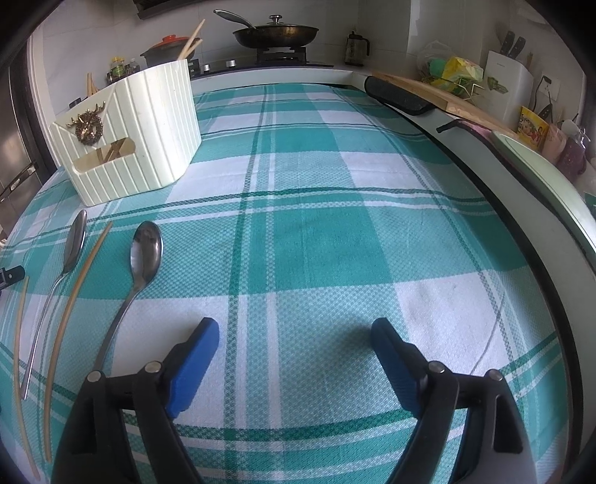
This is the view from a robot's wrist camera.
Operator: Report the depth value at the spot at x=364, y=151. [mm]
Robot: 241 mm
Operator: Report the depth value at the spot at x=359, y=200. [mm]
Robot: 181 mm
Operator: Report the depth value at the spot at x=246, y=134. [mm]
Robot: 272 mm
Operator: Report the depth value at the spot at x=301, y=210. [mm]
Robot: 173 mm
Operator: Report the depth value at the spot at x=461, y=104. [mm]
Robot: 248 mm
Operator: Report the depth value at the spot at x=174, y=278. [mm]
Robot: 136 mm
